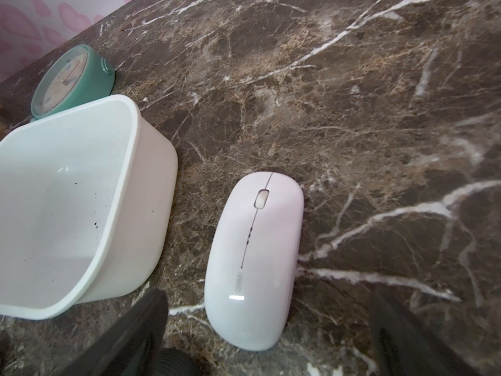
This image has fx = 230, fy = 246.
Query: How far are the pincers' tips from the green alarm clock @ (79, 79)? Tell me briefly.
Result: That's about 38 centimeters.
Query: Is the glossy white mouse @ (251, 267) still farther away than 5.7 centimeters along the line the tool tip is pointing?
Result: No
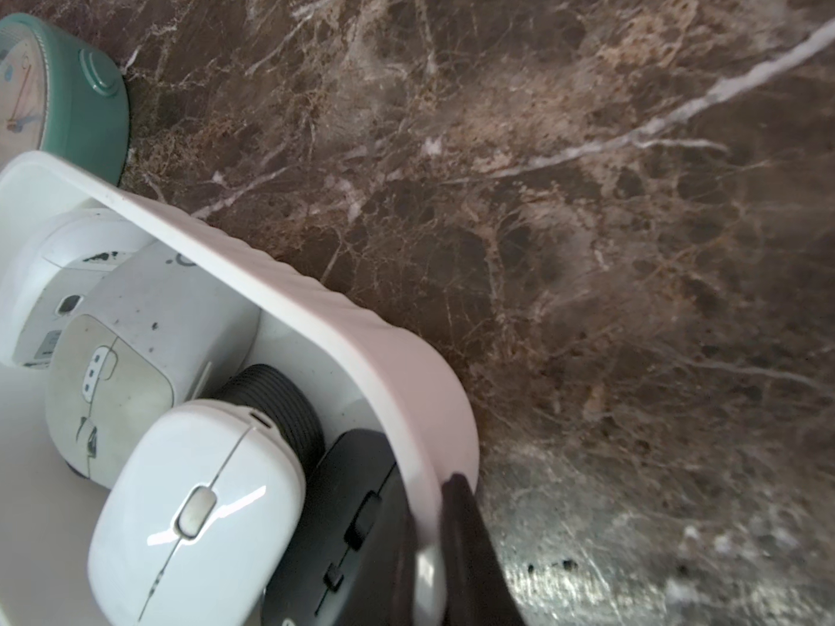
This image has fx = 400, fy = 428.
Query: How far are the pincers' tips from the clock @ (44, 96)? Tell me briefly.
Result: That's about 28 centimeters.
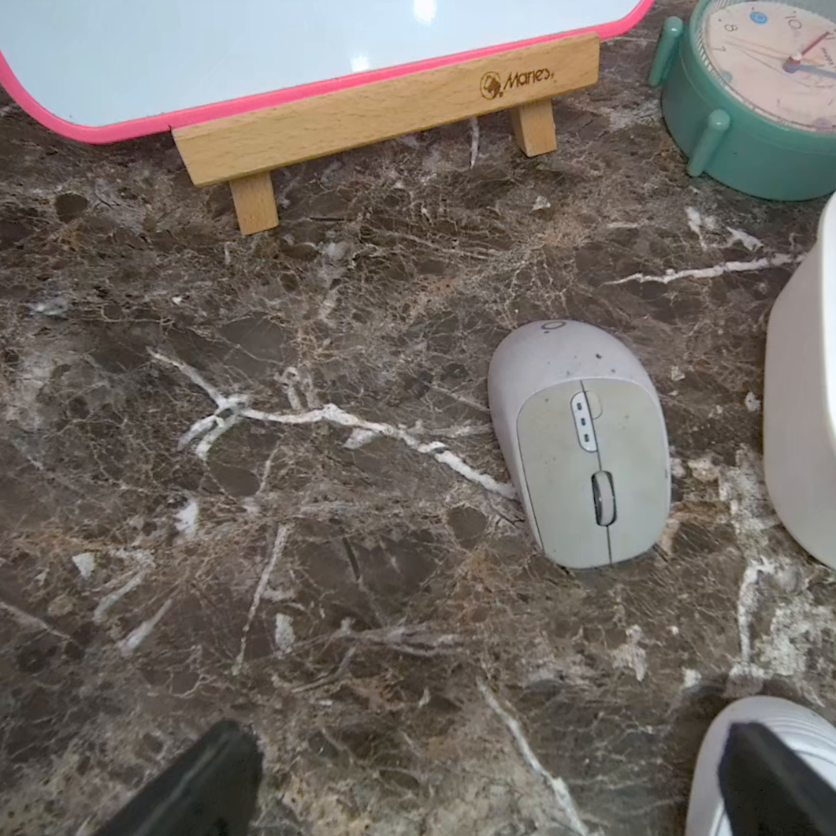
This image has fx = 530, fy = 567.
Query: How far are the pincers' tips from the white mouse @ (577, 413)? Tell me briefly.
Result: That's about 13 centimeters.
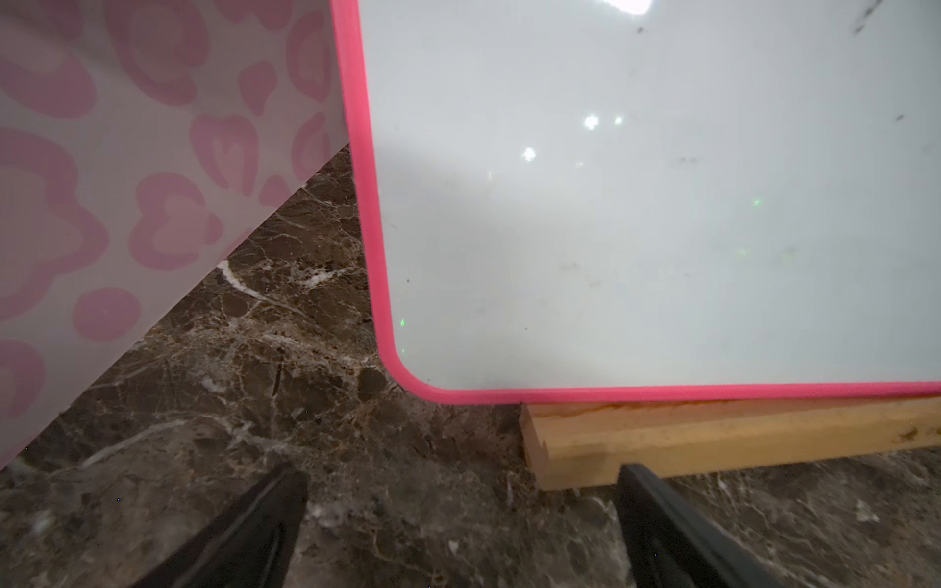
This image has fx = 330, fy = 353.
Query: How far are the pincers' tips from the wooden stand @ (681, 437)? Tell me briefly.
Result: That's about 7 centimeters.
